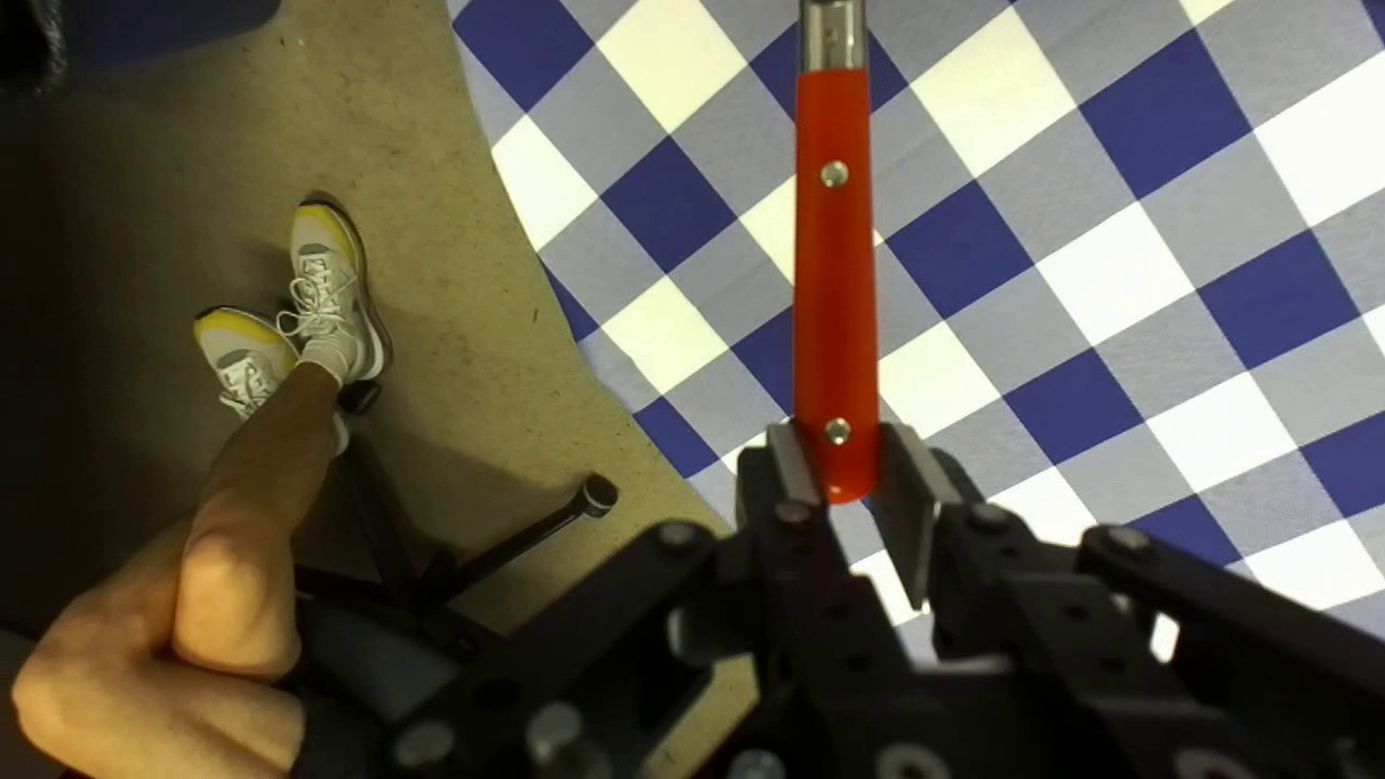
### Estimate the handle's real width, not how big it looks in the image.
1.6 cm.

### What is the longest dimension of the handle?
9.0 cm.

### How far off is the handle from whoever took this picture?
16.4 cm.

